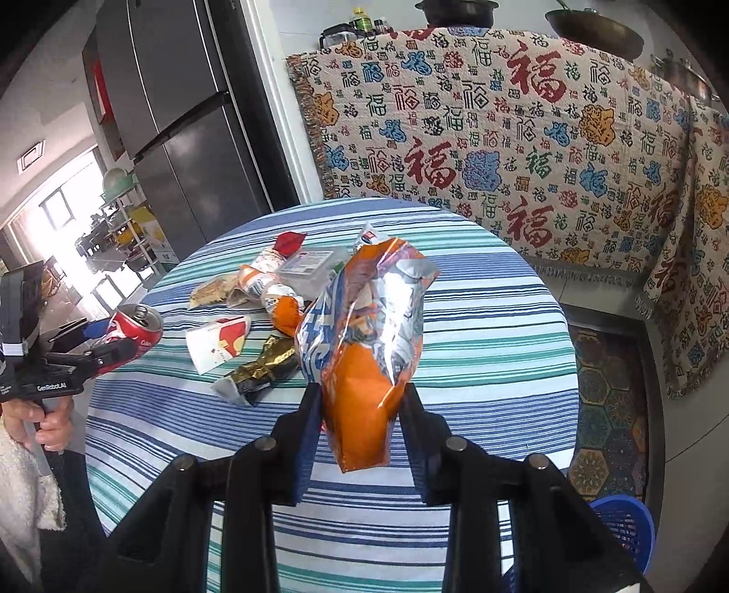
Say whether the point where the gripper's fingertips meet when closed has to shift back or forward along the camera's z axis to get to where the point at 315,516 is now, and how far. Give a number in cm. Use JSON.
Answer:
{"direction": "forward", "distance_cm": 4.2}

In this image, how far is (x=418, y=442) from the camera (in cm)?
8.3

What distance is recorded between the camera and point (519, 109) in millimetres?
383

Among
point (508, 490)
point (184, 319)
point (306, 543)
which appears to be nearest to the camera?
point (508, 490)

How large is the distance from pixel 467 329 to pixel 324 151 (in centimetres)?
62.7

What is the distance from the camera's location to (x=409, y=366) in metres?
0.12

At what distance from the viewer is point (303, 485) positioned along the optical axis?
0.07m

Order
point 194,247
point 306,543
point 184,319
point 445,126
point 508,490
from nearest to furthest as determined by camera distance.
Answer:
point 508,490, point 306,543, point 184,319, point 445,126, point 194,247

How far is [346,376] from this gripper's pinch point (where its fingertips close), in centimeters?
2.4

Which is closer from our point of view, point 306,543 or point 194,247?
point 306,543

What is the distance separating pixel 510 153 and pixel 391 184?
0.31 m

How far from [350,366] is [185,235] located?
934 mm

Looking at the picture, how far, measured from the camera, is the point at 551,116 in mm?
358

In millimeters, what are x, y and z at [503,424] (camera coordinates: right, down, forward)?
(116, 89, 195)

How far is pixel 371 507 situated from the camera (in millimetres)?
172

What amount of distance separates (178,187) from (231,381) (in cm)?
72.8

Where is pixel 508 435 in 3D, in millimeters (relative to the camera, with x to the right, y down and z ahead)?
(118, 96, 187)

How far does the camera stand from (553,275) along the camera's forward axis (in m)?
0.64

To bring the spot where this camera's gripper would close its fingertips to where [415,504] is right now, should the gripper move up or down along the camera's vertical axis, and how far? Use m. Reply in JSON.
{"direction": "down", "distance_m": 0.101}

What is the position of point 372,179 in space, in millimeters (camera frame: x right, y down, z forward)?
(32, -352, 665)

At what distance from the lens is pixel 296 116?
1.927 feet

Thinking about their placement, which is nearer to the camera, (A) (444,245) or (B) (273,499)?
(B) (273,499)

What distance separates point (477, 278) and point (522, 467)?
0.28 meters

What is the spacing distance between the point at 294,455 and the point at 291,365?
0.599 feet

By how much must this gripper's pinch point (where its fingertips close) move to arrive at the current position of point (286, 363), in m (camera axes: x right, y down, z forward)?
(-0.069, 0.007, 0.119)

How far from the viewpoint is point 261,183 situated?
0.67 m

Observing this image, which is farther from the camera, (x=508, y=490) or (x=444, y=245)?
(x=444, y=245)
